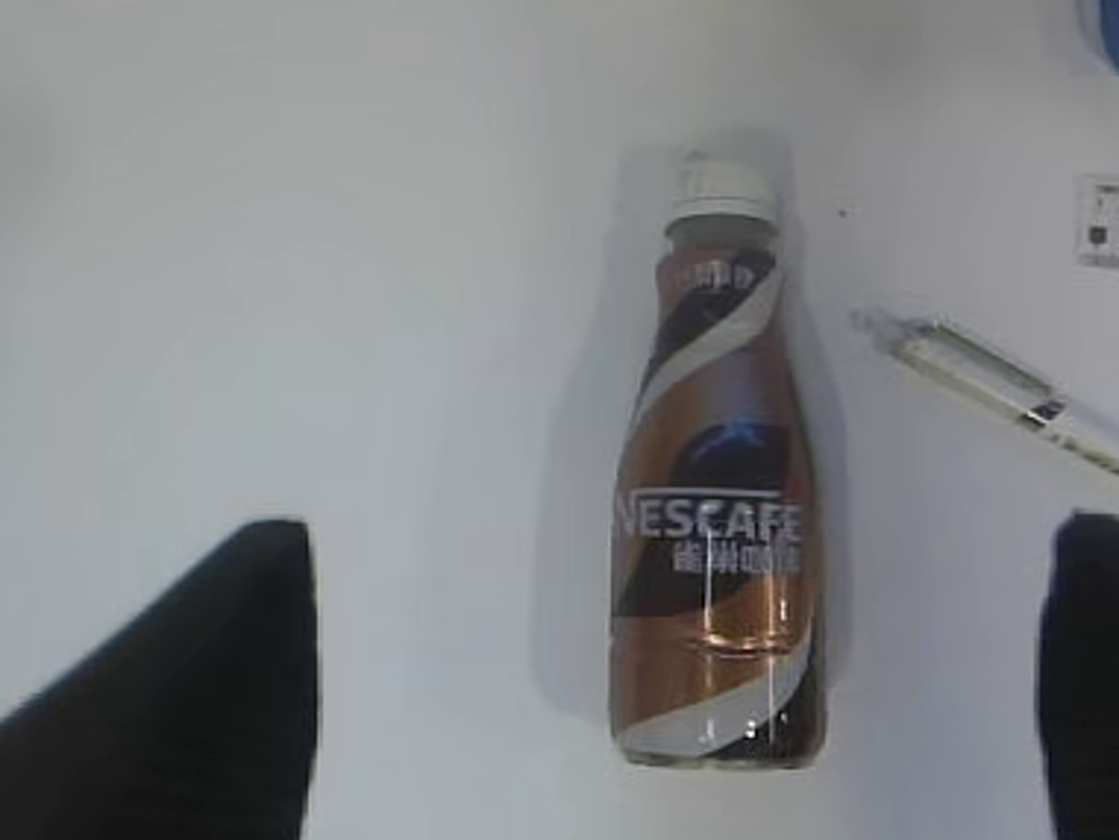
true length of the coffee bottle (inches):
6.4
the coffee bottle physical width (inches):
2.1
